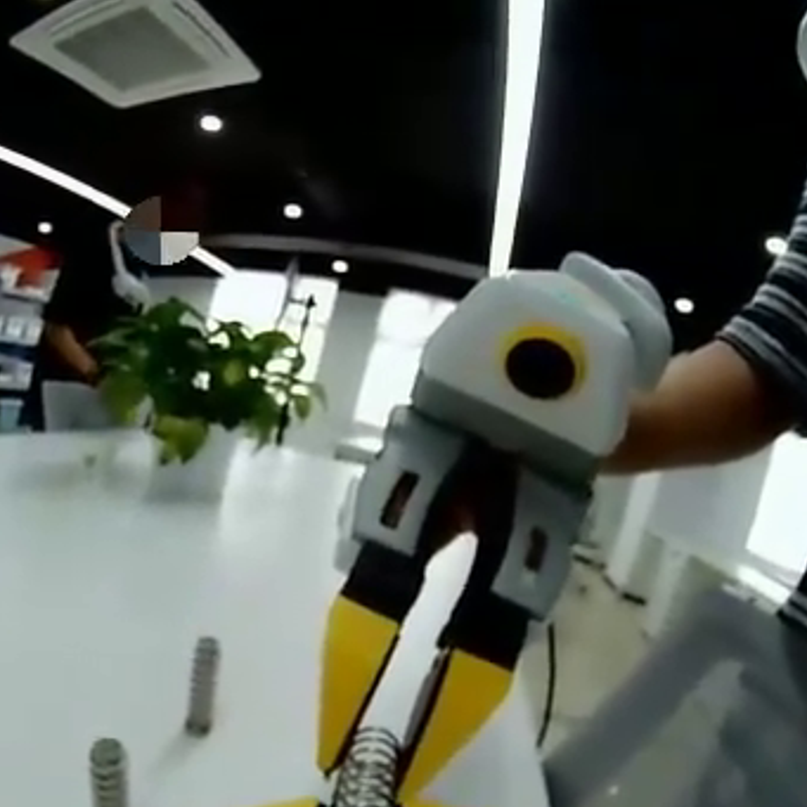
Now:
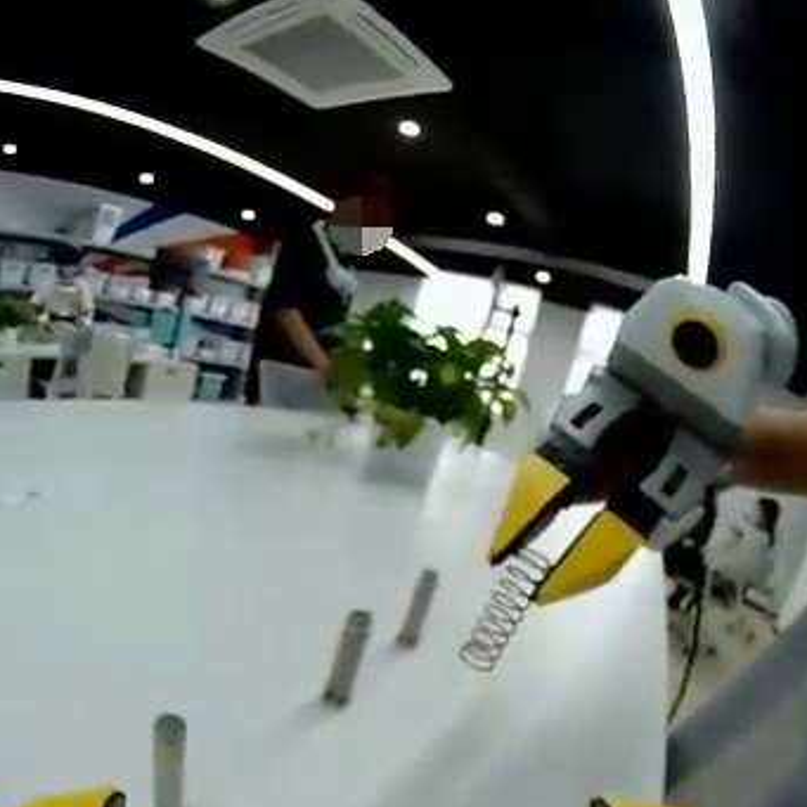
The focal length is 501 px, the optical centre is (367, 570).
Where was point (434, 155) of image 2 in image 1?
[234, 149]
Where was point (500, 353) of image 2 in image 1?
[292, 347]
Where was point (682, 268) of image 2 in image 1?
[486, 248]
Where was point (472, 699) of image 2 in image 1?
[298, 788]
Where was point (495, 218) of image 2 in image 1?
[293, 211]
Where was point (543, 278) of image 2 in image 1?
[340, 267]
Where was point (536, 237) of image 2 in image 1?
[333, 227]
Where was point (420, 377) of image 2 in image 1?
[201, 380]
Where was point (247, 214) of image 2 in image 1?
[44, 226]
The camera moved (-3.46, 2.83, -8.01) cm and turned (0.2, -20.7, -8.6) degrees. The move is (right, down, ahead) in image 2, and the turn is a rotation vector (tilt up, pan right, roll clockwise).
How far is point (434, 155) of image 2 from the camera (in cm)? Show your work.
Match in image 1: (234, 149)
Lens distortion: too large to triangulate
Estimated depth ≈ 280.0 cm
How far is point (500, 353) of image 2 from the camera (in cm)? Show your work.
Match in image 1: (292, 347)
Lens distortion: too large to triangulate
Estimated depth ≈ 80.8 cm
